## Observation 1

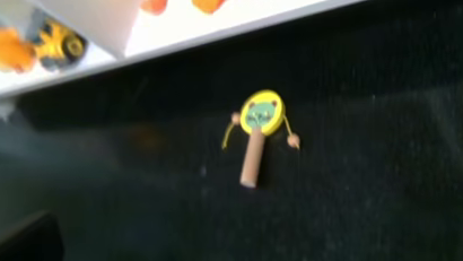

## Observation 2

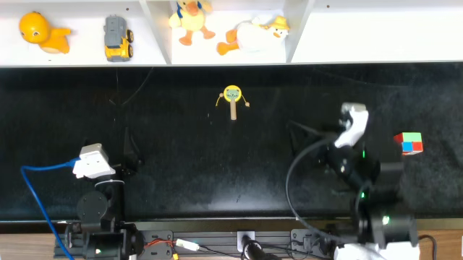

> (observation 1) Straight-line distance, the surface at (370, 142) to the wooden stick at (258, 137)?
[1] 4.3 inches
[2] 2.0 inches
1
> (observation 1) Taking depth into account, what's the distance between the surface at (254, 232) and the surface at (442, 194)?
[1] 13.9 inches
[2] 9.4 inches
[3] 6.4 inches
3
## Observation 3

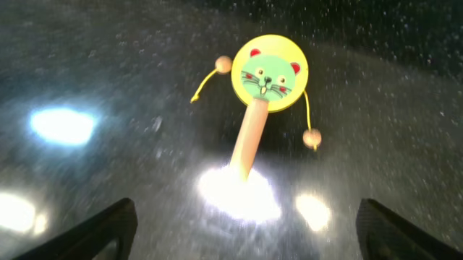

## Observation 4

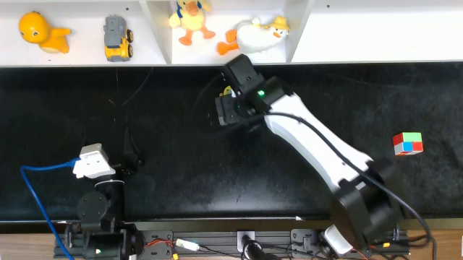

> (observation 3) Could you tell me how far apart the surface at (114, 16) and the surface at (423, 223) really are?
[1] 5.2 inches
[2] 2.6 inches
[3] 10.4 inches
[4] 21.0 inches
3
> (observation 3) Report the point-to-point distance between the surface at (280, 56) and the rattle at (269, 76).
0.6 inches
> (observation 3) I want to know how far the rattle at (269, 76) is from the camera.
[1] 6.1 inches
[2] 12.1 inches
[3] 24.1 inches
1
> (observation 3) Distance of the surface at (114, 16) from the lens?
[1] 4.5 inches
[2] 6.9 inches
2
